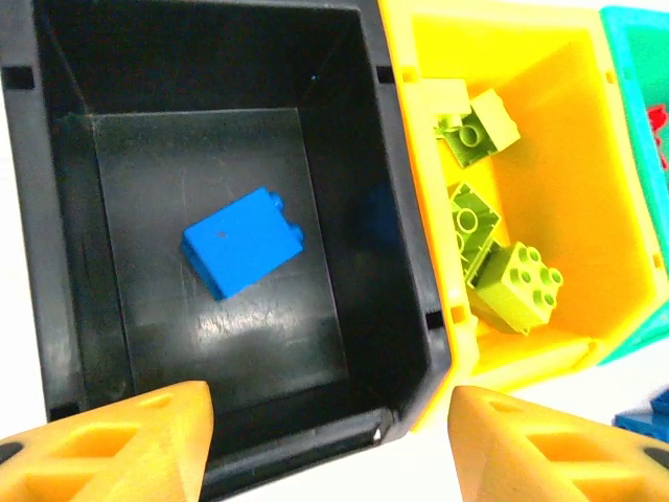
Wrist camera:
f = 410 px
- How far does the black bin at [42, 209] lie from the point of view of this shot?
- approx. 106mm
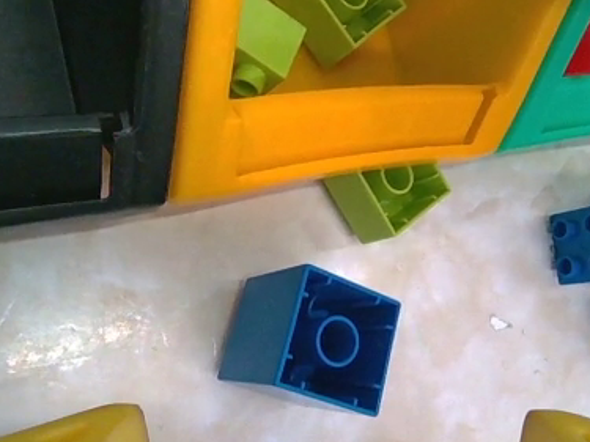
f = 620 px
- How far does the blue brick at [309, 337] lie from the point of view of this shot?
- approx. 166mm
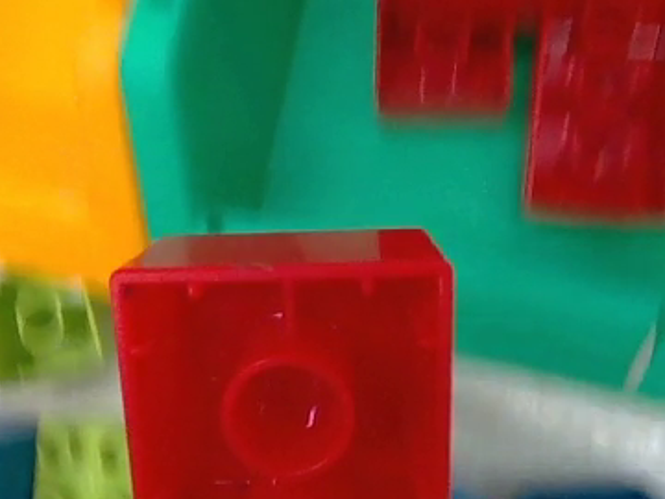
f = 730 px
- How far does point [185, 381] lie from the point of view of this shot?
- approx. 74mm
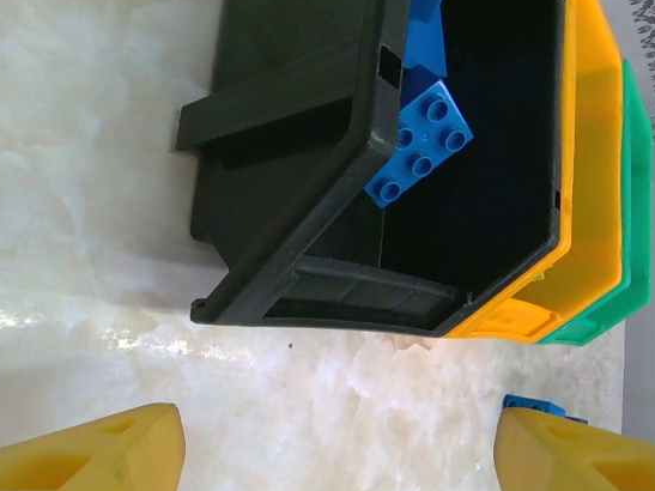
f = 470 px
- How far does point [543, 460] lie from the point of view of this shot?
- approx. 73mm
